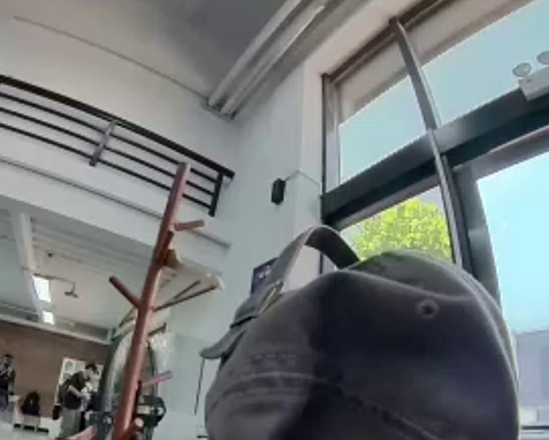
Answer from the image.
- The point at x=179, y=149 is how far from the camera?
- roughly 3.43 metres
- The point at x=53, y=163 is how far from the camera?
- roughly 2.27 metres
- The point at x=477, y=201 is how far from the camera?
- roughly 1.53 metres
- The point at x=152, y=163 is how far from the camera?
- roughly 3.18 metres
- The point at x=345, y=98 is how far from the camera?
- roughly 3.27 metres
